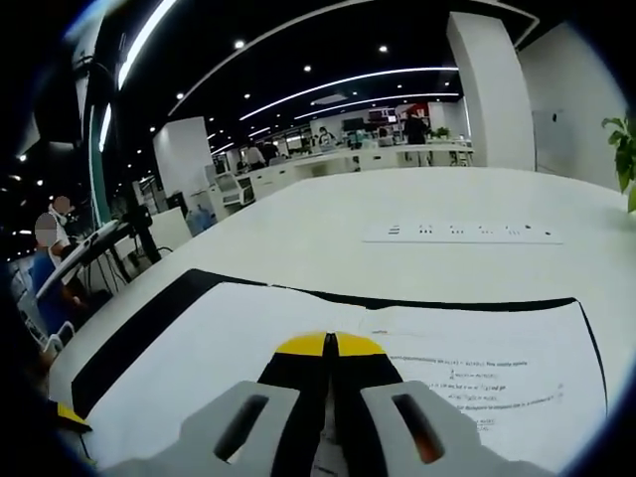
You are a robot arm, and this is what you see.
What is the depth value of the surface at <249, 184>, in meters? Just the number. 2.877
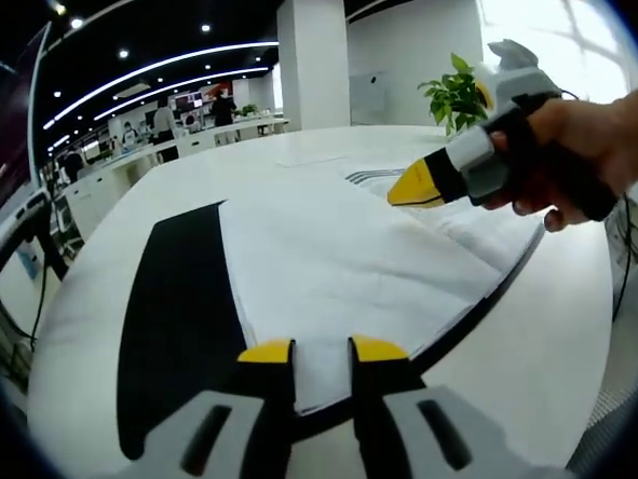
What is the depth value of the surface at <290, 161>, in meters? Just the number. 0.486
